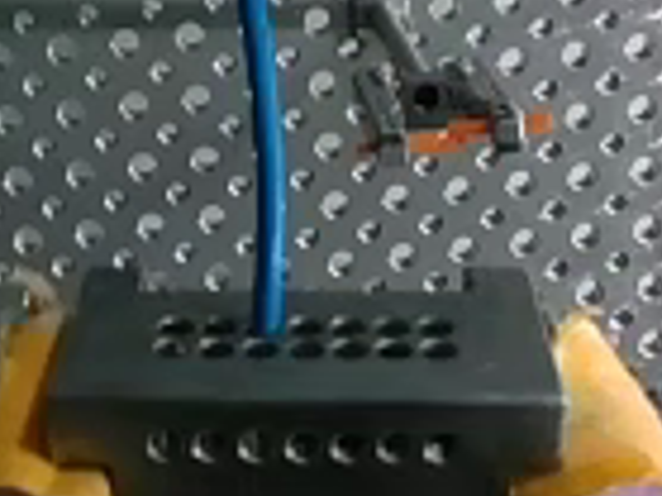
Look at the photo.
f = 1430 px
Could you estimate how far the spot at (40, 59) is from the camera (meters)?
approx. 0.440 meters
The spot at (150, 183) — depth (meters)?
approx. 0.454 meters
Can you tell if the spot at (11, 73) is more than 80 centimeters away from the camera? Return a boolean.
false
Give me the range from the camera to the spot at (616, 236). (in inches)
approx. 18.5 inches
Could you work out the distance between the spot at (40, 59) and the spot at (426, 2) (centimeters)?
approx. 12.1 centimeters
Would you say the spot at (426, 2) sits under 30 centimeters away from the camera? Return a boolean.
false
